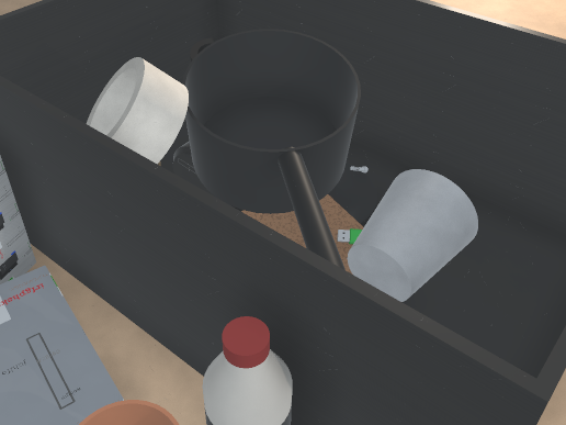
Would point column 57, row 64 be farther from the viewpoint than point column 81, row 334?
yes
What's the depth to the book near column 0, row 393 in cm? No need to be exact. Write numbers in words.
fifty-two centimetres
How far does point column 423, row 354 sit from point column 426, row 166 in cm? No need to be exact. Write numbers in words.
forty-seven centimetres
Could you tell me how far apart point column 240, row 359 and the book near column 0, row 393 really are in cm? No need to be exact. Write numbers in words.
twenty-six centimetres
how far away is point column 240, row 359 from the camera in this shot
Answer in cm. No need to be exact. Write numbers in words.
thirty-eight centimetres
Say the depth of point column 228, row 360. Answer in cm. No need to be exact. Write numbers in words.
thirty-nine centimetres
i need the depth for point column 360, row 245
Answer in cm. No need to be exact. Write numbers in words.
fifty-two centimetres
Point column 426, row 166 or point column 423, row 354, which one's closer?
point column 423, row 354
